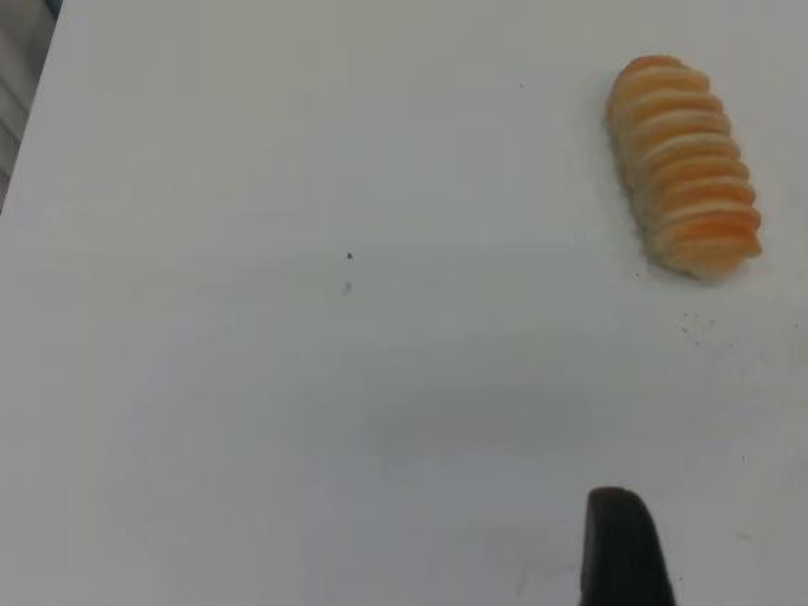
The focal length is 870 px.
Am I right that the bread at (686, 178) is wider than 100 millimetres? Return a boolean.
False

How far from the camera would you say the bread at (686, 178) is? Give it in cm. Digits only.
47.1

